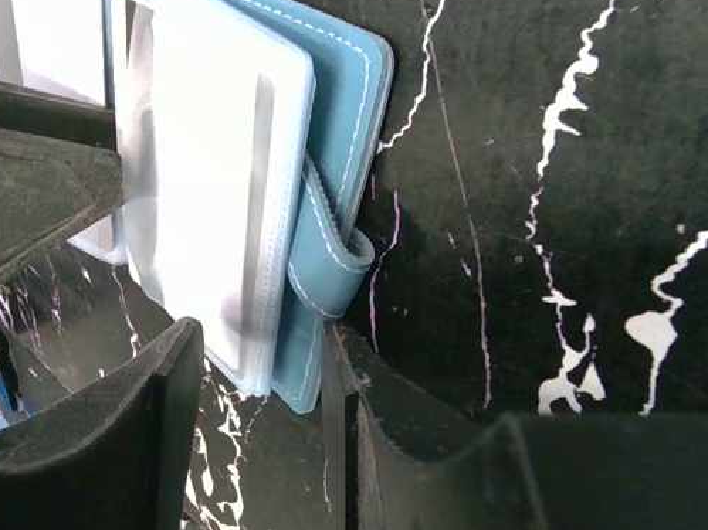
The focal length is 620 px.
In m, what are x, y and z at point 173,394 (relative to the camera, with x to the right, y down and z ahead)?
(-0.034, 0.024, 0.113)

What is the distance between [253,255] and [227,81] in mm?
40

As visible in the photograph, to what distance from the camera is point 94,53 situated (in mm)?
157

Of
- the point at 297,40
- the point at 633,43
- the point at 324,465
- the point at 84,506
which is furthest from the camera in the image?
the point at 324,465

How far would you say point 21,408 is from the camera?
0.423 m

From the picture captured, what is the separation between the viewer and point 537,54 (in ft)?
0.320

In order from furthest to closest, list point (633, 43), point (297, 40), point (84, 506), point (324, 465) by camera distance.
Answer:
1. point (324, 465)
2. point (297, 40)
3. point (633, 43)
4. point (84, 506)

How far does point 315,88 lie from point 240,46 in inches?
0.69

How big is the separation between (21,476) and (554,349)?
91 mm

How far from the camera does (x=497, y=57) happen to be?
10.2 centimetres

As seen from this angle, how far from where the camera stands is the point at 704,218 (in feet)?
0.298

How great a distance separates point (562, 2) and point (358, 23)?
3.9 centimetres

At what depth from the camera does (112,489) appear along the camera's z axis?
2.92 inches

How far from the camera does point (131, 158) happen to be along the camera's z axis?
0.530 ft

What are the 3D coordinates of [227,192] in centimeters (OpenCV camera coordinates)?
(-2.9, -1.7, 14.0)

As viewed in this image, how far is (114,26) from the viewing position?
5.86 inches

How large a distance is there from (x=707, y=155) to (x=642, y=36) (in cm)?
1.8

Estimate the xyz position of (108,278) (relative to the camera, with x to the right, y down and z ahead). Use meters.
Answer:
(-0.098, 0.005, 0.237)

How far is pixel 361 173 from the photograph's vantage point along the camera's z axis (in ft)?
0.414

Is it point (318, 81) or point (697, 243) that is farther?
point (318, 81)

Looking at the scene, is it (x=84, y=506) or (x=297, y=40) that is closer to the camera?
(x=84, y=506)

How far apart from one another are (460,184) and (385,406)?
0.046 m
